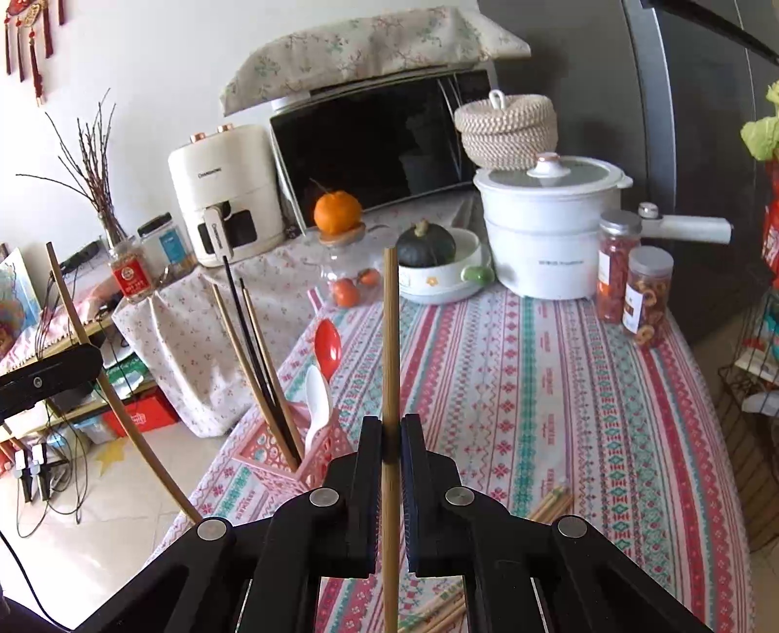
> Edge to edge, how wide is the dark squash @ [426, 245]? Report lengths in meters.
0.095 m.
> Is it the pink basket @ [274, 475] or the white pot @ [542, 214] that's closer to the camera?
The pink basket.
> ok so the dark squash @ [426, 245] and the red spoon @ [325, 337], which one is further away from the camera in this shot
The dark squash.
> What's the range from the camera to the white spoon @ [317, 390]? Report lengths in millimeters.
283 mm.
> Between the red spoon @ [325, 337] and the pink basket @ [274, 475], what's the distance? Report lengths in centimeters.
12.5 cm.
